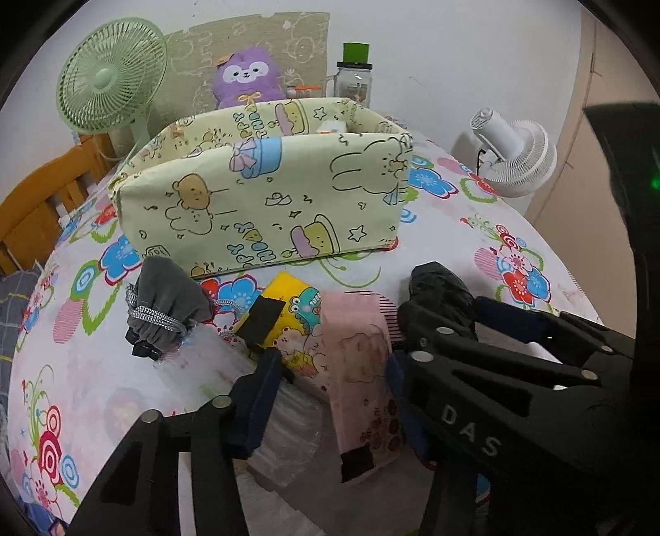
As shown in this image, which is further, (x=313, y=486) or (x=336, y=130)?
(x=336, y=130)

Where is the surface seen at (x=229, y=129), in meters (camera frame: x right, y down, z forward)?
(-0.107, -0.165, 0.210)

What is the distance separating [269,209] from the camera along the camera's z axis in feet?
0.472

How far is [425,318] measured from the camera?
0.115m

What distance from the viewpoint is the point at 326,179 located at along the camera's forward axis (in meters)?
0.138

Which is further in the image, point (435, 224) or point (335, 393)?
point (435, 224)

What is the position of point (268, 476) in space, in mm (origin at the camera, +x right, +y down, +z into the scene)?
(-32, 93, 98)

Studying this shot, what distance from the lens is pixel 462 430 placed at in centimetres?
5.2

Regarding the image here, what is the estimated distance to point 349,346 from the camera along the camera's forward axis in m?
0.112

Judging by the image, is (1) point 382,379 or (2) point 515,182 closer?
(1) point 382,379

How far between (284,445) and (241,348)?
2.49 inches

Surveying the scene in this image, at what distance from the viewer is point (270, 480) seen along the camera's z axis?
101 mm

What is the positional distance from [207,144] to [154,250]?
5.85 inches

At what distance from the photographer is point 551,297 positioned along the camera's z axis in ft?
0.597

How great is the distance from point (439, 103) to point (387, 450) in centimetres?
81.9

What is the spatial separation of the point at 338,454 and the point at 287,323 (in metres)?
0.077

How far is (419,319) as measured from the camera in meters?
0.120

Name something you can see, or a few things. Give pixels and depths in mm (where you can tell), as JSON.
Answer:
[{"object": "yellow cartoon pack", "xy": [289, 322], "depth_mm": 132}, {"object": "green fan", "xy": [107, 78]}, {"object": "wooden chair", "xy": [37, 198]}, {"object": "grey drawstring pouch", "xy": [165, 305], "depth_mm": 128}, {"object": "pink tissue pack", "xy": [359, 371], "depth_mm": 108}, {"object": "purple plush", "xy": [248, 78], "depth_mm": 338}]
